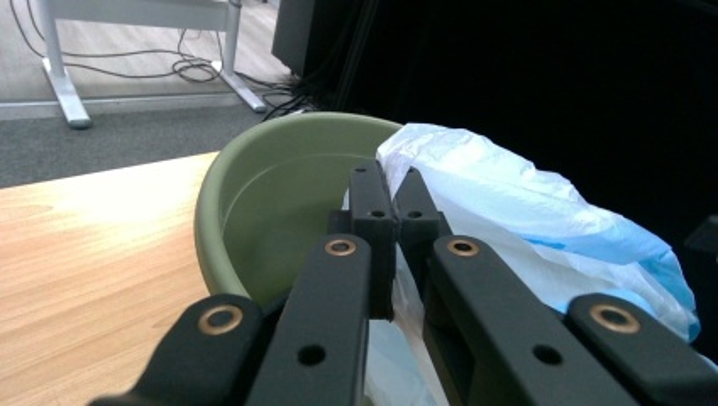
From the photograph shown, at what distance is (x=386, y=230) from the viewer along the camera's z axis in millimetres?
87

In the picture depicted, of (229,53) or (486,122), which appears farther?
(229,53)

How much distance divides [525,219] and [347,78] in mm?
1539

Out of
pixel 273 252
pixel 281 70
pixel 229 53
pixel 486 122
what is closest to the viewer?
pixel 273 252

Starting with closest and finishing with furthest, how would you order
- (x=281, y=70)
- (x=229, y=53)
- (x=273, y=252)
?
(x=273, y=252)
(x=229, y=53)
(x=281, y=70)

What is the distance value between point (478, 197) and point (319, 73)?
1.791 meters

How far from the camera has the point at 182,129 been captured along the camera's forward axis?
5.089ft

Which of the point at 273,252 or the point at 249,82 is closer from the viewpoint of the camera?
the point at 273,252

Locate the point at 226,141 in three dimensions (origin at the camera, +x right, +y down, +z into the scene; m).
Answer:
(-0.576, -0.268, 1.590)

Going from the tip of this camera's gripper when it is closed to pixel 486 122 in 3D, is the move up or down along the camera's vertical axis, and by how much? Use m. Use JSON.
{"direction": "up", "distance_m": 0.285}

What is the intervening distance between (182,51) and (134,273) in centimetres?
210.9

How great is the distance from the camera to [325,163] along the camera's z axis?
274mm

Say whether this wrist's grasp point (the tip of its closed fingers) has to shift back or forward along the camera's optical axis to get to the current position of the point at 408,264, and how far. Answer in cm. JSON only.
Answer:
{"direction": "back", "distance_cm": 1.9}

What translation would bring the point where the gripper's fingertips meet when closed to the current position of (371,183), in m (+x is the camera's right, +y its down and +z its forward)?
(-0.001, -0.001, 0.003)

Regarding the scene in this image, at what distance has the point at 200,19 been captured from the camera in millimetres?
1736

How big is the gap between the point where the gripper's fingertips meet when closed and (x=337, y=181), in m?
0.184

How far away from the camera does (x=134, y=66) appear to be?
5.876ft

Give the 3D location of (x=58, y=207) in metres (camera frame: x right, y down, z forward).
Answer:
(-0.297, 0.004, 0.360)

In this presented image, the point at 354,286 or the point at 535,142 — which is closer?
the point at 354,286

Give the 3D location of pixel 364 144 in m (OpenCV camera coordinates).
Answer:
(0.005, -0.044, 0.279)

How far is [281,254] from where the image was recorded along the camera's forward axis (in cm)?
29.6

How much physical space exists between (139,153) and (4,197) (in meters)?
1.132

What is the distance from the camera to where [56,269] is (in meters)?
0.314

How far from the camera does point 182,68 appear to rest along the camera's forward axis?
192.9 centimetres

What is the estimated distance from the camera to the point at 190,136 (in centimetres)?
153.5

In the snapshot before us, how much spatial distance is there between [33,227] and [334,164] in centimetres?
29.2

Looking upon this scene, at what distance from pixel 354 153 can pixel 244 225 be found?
0.328 ft
